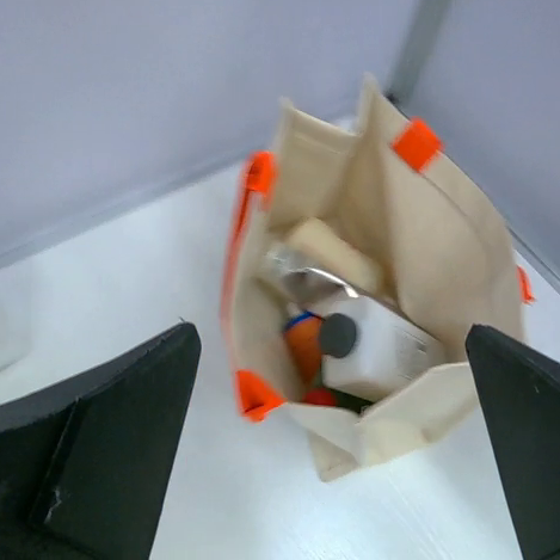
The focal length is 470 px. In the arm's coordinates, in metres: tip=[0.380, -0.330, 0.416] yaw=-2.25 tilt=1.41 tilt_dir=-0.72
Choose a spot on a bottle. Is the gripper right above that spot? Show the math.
Bottle: at (376, 350)
Where the gripper would land: (258, 486)
Error right in the picture ~ 0.080 m
Error up in the picture ~ 0.089 m
Picture right, in the arm's axes = (cos(yaw), sin(yaw)) = (cos(-2.25), sin(-2.25)) = (-0.628, -0.778)
Picture up, in the arm's axes = (-sin(yaw), cos(yaw)) = (0.778, -0.628)
Move = error right * picture right + error up * picture up = 0.080 * (-0.628, -0.778) + 0.089 * (0.778, -0.628) = (0.019, -0.118) m
Target = tip + move = (0.380, -0.330) + (0.019, -0.118) = (0.399, -0.448) m
Length of the move = sqrt(0.019**2 + (-0.118)**2) = 0.120 m
Lined up (within 0.02 m)? 0.120 >= 0.02, so no
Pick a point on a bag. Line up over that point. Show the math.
Bag: at (381, 183)
Where the gripper would land: (258, 486)
Error right in the picture ~ 0.096 m
Error up in the picture ~ 0.293 m
Picture right, in the arm's axes = (cos(yaw), sin(yaw)) = (cos(-2.25), sin(-2.25)) = (-0.628, -0.778)
Picture up, in the arm's axes = (-sin(yaw), cos(yaw)) = (0.778, -0.628)
Move = error right * picture right + error up * picture up = 0.096 * (-0.628, -0.778) + 0.293 * (0.778, -0.628) = (0.168, -0.259) m
Target = tip + move = (0.380, -0.330) + (0.168, -0.259) = (0.548, -0.589) m
Length of the move = sqrt(0.168**2 + (-0.259)**2) = 0.309 m
Lined up before moving (within 0.02 m)? 0.309 >= 0.02, so no
